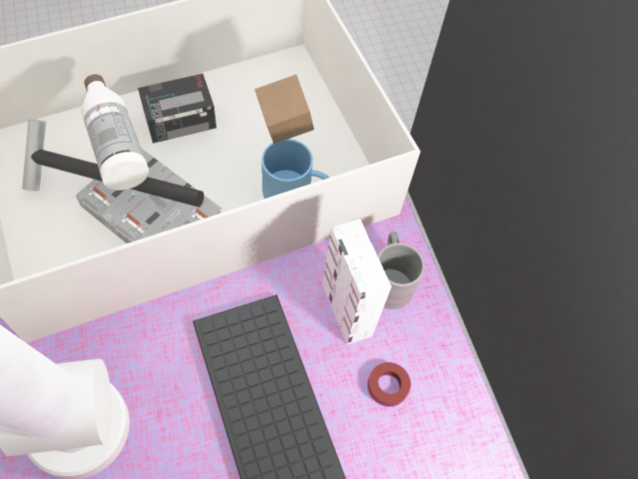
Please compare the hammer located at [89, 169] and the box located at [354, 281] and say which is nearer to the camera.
the box
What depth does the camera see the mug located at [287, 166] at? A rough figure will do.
109 centimeters
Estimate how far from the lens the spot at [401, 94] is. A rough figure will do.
202 centimeters
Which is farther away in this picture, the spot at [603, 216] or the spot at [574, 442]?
the spot at [574, 442]
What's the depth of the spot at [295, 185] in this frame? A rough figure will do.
101 centimeters
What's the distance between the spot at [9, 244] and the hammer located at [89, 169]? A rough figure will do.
18 centimeters
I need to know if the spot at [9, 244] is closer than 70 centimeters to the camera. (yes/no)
no
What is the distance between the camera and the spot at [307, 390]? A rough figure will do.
92 centimeters
